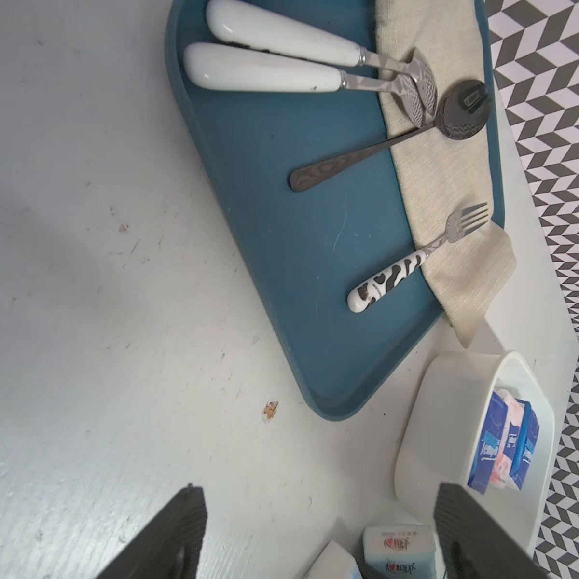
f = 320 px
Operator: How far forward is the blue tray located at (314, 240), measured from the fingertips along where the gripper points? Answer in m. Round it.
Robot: 0.14 m
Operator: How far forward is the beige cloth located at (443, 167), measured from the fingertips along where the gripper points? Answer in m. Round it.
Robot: 0.23 m
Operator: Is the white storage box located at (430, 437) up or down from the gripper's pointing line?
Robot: Down
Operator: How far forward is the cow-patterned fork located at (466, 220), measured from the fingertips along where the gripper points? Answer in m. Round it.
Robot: 0.24 m
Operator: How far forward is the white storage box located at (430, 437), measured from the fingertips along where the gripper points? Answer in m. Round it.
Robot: 0.13 m
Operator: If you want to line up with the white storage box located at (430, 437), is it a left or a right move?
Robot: Right
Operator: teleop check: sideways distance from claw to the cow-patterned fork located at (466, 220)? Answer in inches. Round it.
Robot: Right: 6 in
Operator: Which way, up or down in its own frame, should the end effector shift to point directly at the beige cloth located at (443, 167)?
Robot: Up
